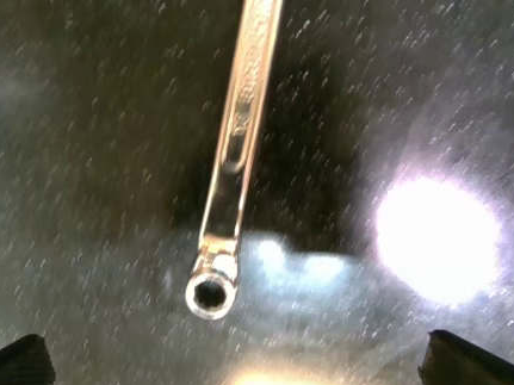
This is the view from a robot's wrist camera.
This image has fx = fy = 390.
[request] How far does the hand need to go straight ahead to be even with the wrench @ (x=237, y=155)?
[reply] 48 millimeters or so.
